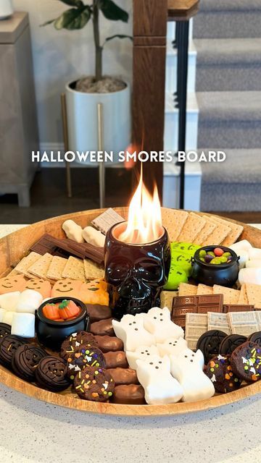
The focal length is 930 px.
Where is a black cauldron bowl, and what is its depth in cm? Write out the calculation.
Position in the image: (59, 328)
Opposite edges: (36, 336), (86, 311)
Span in the image = √((86 - 36)² + (336 - 311)²) = 56 px
Physical span ≈ 7.9 cm
Depth = focal length × physical span / span in the image = 930 × 7.9 / 56 = 131.2 cm
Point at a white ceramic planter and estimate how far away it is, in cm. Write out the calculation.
Position in the image: (90, 120)
Opposite edges: (67, 112), (130, 127)
Span in the image = √((130 - 67)² + (127 - 112)²) = 65 px
Physical span ≈ 23.8 cm
Depth = focal length × physical span / span in the image = 930 × 23.8 / 65 = 340.5 cm
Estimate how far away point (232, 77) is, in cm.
339.1
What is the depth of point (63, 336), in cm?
132.6
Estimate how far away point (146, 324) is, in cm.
135.9
